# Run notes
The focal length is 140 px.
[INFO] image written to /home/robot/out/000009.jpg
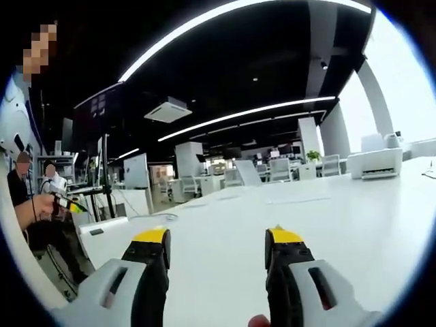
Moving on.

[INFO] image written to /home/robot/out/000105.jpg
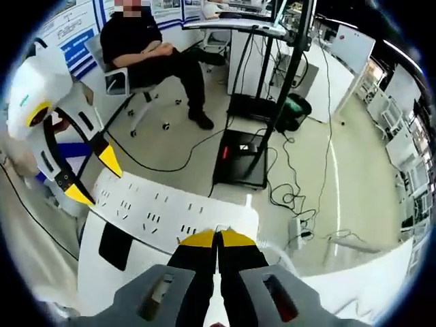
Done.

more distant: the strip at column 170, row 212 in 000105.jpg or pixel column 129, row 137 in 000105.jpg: pixel column 129, row 137 in 000105.jpg
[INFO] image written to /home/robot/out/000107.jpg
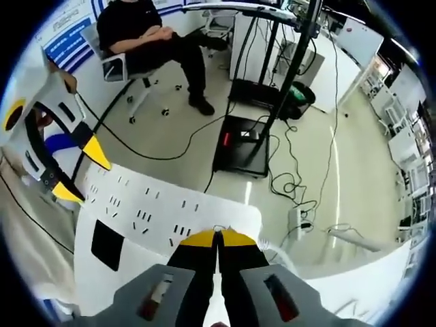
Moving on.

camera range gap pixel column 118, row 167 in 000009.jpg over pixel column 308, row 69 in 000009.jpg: 238cm
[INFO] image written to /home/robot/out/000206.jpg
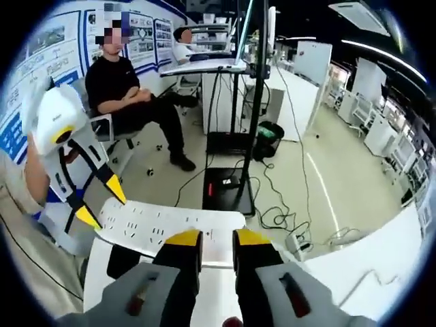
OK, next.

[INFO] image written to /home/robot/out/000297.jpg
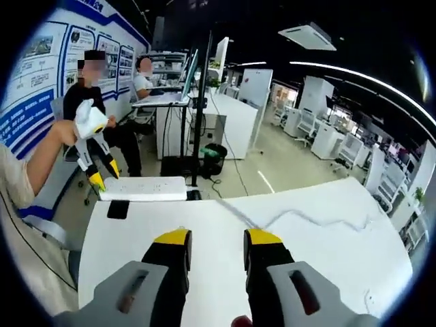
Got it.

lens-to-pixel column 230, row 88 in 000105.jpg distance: 140cm
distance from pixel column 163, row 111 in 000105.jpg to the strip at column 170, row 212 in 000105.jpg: 142cm
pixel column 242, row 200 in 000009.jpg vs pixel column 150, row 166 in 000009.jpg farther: pixel column 150, row 166 in 000009.jpg
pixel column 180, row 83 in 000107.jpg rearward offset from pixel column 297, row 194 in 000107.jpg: 44cm
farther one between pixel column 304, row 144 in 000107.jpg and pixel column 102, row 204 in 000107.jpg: pixel column 304, row 144 in 000107.jpg
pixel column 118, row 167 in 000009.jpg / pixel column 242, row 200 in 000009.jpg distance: 540cm
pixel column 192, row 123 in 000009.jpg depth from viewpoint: 453cm
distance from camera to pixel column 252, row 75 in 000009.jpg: 256cm
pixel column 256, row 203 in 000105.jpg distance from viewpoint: 90cm
